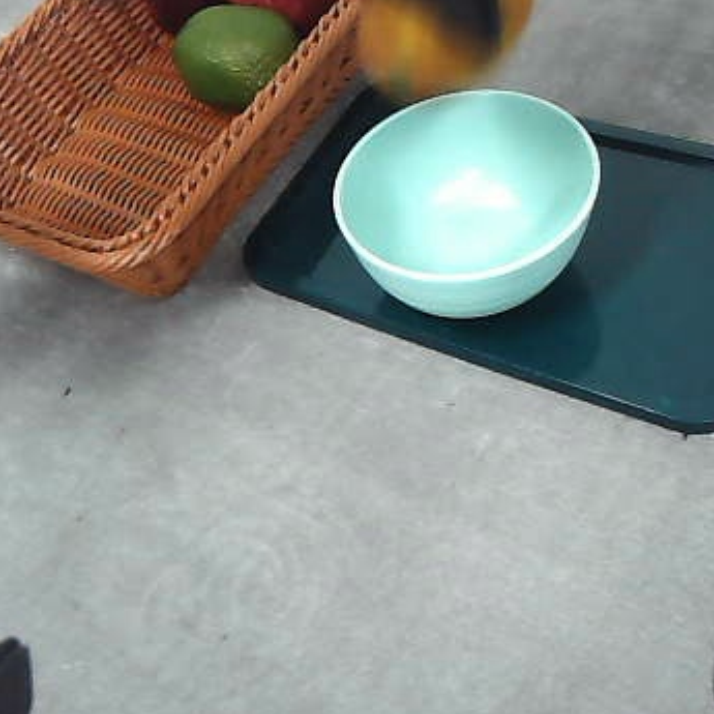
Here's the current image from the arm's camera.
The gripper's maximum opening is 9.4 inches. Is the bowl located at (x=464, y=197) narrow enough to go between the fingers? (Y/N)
Y
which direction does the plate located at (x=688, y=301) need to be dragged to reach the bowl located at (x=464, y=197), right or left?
Left
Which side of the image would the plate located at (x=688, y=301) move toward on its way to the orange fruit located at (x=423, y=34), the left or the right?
Left
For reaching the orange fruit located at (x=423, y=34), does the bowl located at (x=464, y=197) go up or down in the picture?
Up
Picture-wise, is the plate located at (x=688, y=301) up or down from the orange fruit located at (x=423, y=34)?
Down
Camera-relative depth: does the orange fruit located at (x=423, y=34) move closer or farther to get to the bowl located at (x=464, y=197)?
Farther
